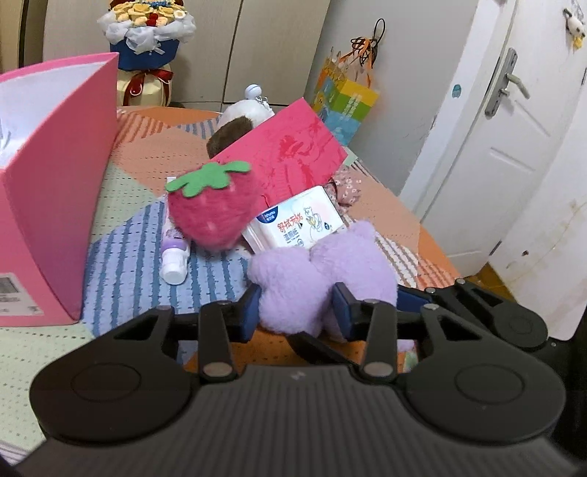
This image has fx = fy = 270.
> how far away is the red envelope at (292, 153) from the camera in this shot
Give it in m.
0.257 metres
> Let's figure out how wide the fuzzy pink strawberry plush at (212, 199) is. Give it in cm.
6.1 centimetres
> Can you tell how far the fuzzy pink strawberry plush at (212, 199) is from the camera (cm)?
16.0 centimetres
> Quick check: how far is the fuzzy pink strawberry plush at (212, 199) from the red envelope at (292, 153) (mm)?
120 millimetres
